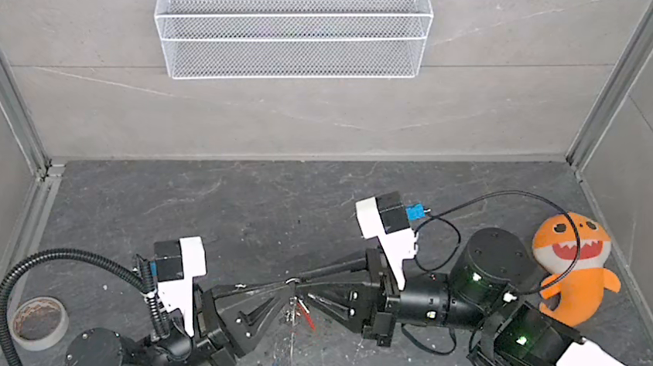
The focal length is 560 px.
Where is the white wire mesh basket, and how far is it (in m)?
(241, 38), 0.946 m
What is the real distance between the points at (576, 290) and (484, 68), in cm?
44.3
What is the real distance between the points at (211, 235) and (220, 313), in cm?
55.6
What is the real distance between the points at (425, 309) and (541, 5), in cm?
69.6
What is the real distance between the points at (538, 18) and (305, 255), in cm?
59.9
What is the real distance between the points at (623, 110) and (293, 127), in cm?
66.3
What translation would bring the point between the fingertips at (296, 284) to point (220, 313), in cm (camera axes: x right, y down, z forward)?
-7.5, 2.3, -4.5
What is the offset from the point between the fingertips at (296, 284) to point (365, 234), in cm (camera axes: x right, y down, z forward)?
6.6, -5.5, -4.8
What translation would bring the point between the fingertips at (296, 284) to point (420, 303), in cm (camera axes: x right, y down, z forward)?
12.4, 1.5, -2.8
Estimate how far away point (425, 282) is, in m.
0.577
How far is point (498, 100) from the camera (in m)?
1.146
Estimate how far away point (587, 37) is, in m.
1.036
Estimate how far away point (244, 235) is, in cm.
110.1
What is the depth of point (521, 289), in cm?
49.6
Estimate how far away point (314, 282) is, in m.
0.579
